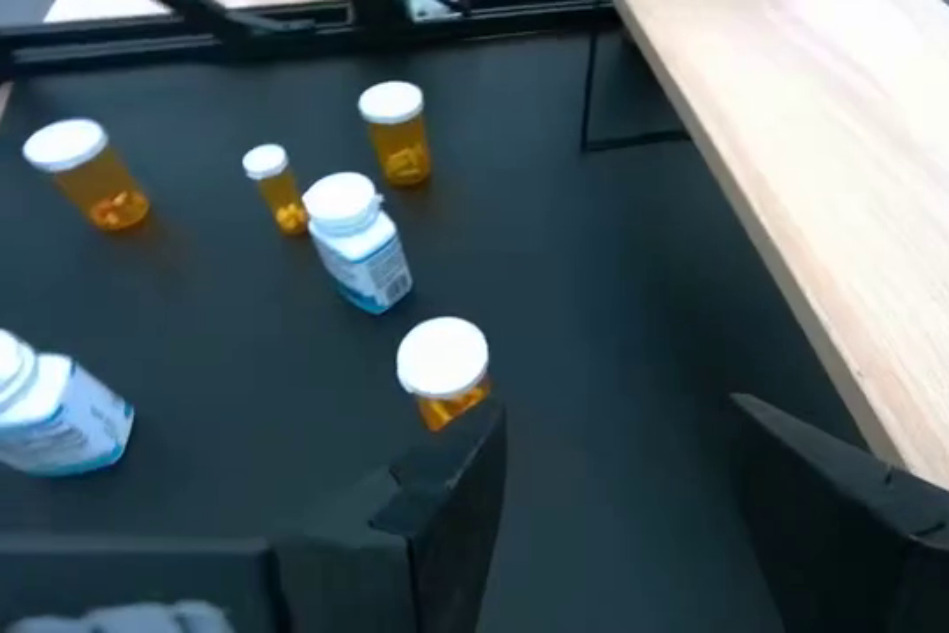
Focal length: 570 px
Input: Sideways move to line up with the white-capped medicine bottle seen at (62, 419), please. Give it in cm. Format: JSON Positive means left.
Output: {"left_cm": 25.7}
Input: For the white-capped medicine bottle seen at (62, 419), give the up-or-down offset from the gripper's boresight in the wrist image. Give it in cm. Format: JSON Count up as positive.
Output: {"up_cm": -8.9}
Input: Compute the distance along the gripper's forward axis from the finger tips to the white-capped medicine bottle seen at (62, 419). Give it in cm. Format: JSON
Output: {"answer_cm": 14.7}
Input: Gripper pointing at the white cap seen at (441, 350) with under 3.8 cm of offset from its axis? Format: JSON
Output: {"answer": false}
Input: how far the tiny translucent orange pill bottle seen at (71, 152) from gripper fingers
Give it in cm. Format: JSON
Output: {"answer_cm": 44.9}
